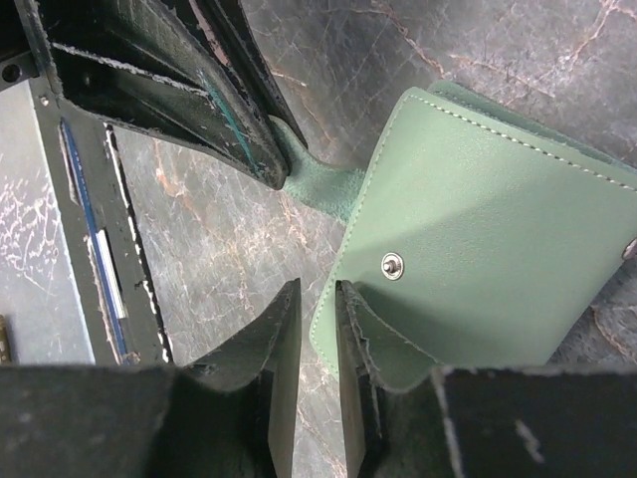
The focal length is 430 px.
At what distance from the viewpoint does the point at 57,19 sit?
0.12 metres

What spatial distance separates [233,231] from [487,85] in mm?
139

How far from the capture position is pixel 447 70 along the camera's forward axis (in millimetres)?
140

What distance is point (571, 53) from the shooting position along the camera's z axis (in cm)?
11.6

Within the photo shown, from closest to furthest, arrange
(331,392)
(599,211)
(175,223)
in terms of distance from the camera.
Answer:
1. (599,211)
2. (331,392)
3. (175,223)

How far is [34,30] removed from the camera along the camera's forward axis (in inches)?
4.91

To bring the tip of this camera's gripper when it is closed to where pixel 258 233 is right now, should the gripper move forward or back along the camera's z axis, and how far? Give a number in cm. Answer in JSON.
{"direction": "forward", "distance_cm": 6.0}

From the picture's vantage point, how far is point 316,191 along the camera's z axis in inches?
5.73

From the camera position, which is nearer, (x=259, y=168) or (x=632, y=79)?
(x=632, y=79)

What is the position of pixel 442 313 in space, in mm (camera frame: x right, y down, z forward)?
(36, 22, 125)

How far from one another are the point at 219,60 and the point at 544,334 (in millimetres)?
117

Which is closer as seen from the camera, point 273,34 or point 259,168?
point 259,168

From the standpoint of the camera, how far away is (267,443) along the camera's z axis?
6.2 centimetres

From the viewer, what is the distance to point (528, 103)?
12.5 cm

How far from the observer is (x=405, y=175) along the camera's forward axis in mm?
126

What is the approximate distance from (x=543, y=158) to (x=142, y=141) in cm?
24.5

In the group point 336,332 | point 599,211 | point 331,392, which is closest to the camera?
point 599,211

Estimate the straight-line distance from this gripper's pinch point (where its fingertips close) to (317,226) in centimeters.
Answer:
4.2

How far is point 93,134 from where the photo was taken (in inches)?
12.68

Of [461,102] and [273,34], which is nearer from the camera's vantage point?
[461,102]

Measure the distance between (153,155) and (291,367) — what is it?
0.21m

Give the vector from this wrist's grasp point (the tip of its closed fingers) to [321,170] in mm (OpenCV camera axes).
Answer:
(1, -40, -7)

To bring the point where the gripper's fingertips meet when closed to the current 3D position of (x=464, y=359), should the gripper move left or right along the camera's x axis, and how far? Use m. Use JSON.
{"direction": "right", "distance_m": 0.043}

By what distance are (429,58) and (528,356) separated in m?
0.10

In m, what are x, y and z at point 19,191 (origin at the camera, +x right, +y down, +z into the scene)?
(-0.311, -0.049, 0.447)

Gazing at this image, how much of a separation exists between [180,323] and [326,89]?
171 millimetres

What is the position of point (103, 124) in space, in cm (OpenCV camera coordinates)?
(-15.5, -8.2, 31.0)
